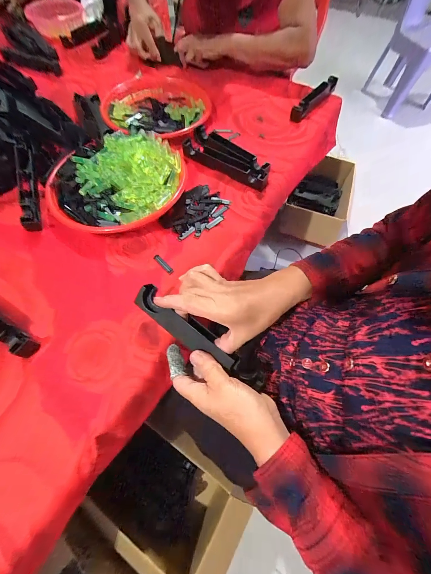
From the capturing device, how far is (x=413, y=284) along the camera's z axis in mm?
214

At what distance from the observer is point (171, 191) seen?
1.439ft

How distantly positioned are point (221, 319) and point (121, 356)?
0.168 m

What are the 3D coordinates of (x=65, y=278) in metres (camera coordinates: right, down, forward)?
(-0.250, -0.015, 0.401)

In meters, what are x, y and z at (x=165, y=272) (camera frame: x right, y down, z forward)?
(-0.083, -0.024, 0.404)

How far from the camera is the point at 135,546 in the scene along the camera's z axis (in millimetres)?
491

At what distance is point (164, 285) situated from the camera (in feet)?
1.288

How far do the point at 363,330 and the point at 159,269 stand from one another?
302 mm

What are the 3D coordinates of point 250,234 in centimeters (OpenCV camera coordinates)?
(6.6, -9.9, 45.5)

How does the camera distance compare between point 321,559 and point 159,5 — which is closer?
point 321,559

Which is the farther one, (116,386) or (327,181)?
(327,181)

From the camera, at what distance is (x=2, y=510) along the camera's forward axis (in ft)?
0.921

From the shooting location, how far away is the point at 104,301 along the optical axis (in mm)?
377

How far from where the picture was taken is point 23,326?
14.28 inches

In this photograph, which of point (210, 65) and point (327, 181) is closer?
point (210, 65)

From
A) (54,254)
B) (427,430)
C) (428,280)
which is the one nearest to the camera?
(427,430)

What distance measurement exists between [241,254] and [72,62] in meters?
0.829

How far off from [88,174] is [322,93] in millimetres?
637

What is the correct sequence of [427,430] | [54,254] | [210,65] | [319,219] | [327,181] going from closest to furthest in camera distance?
[427,430], [54,254], [210,65], [319,219], [327,181]

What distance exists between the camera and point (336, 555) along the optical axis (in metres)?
0.203

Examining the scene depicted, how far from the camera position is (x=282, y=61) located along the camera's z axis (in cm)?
63.5

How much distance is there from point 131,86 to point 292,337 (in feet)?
2.311

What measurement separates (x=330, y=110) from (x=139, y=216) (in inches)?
23.41
